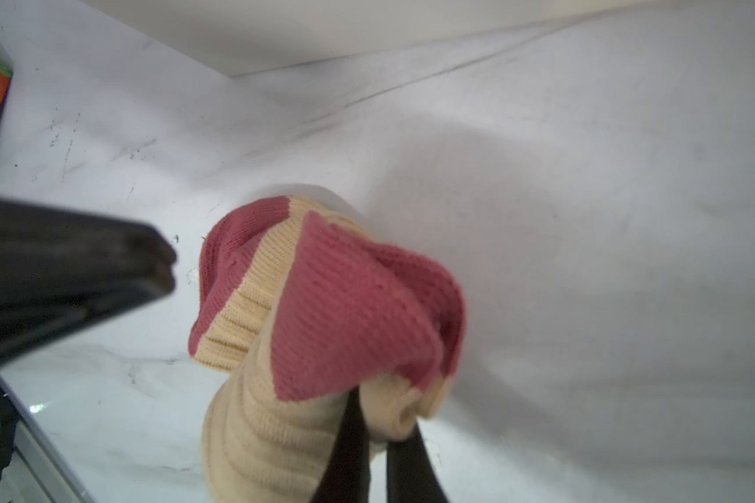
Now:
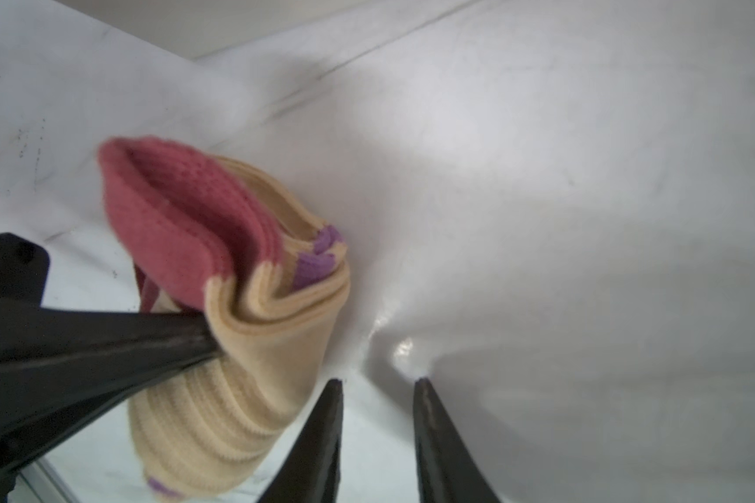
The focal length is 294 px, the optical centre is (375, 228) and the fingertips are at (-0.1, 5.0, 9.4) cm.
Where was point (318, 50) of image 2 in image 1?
[347, 83]
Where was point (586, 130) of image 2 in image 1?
[570, 174]
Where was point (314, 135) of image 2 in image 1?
[338, 155]
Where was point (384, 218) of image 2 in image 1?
[395, 232]
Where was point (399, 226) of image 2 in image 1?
[408, 239]
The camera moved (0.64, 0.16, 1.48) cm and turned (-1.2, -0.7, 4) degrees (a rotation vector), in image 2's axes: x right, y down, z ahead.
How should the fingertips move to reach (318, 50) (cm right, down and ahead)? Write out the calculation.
Same point in image 1: (347, 83)
Lens distortion: small
Corrected for the turn = (347, 83) rotated by (1.2, 0.7, -4) degrees = (340, 78)
Parallax in y = 78 - 50 = 28 px
Pixels from centre = 78 - 228 = -150 px
Depth = (focal length * move down - pixels from centre * move ahead) / parallax = (294 * 0.16 - (-150) * 1.48) / 28 = (47.04 - (-222)) / 28 = 269.04 / 28 = 9.6 cm
Right of the camera ~ -1.8 cm
Down from the camera ~ -5.4 cm
Offset = (right, down, depth) - fingertips = (-1.8, -5.4, 9.6) - (-0.1, 5.0, 9.4) = (-1.7, -10.4, 0.2) cm
Between the fingers? no
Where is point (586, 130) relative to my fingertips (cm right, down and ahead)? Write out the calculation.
Same point in image 1: (570, 174)
Lens distortion: small, but non-square pixels can throw off triangulation
Depth by eye ~ 7.5 cm
Right of the camera = (x - centre x) * depth / focal length = (586 - 375) * 7.5 / 294 = 5.4 cm
Down from the camera = (y - centre y) * depth / focal length = (130 - 228) * 7.5 / 294 = -2.5 cm
Offset = (right, down, depth) - fingertips = (5.4, -2.5, 7.5) - (-0.1, 5.0, 9.4) = (5.5, -7.5, -1.9) cm
Between the fingers? no
